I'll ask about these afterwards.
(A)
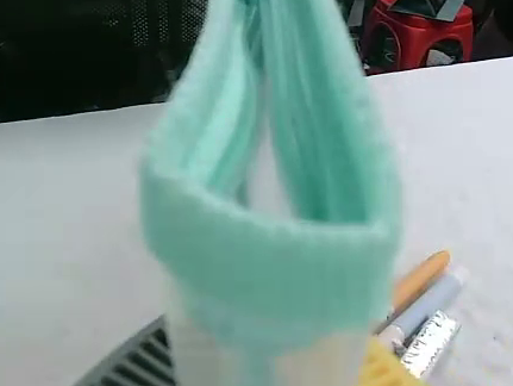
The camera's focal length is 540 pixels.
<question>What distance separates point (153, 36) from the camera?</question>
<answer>about 588 millimeters</answer>
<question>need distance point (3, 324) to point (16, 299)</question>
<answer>about 17 millimeters</answer>
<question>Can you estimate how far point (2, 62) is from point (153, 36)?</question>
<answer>about 168 millimeters</answer>
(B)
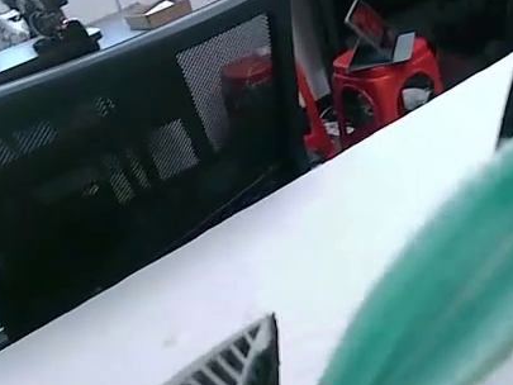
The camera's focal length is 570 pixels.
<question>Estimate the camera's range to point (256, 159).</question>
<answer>about 756 millimeters</answer>
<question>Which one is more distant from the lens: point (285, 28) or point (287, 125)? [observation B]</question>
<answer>point (287, 125)</answer>
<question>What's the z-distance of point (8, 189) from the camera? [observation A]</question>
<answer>about 386 millimeters</answer>
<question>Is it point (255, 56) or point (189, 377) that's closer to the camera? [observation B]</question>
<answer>point (189, 377)</answer>
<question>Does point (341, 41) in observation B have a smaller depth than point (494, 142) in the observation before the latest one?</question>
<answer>no</answer>
